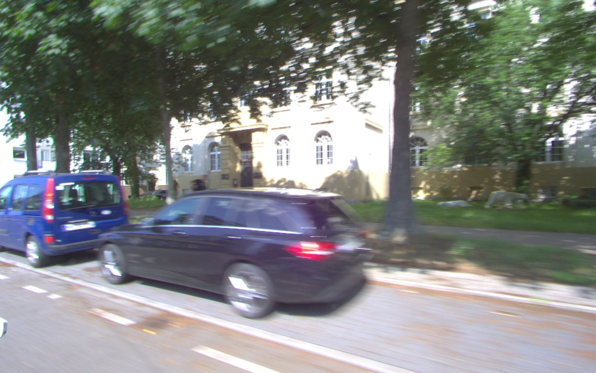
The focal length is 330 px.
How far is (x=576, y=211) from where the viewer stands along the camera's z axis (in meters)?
13.9

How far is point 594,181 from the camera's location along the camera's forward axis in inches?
760

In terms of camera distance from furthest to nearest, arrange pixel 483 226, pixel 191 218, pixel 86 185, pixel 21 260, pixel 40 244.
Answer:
1. pixel 483 226
2. pixel 86 185
3. pixel 21 260
4. pixel 40 244
5. pixel 191 218

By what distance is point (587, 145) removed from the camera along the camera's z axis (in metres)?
19.5

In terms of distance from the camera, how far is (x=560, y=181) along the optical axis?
2016cm

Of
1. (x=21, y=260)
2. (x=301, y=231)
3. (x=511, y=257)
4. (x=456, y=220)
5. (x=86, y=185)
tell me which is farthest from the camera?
(x=456, y=220)

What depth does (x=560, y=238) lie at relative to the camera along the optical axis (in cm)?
772

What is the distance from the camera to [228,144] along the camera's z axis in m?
25.7

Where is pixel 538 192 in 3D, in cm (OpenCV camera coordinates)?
(1512, 36, 2077)

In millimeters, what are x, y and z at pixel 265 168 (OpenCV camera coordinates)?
(-2315, -1274, 23947)

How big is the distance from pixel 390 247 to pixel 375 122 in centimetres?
1853

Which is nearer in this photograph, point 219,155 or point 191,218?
point 191,218

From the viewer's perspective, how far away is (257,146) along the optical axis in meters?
24.1

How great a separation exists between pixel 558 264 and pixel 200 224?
18.7 ft

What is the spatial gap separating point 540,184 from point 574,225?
1407cm

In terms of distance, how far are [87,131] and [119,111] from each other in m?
8.43

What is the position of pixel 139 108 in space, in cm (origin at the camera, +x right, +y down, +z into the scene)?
(-434, -205, 919)

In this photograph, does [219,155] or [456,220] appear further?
[219,155]

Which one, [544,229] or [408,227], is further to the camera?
[544,229]

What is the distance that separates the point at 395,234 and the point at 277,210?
12.4 ft

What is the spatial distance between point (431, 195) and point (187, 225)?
22673mm

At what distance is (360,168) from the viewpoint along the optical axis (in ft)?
68.9

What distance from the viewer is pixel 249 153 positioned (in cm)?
2576
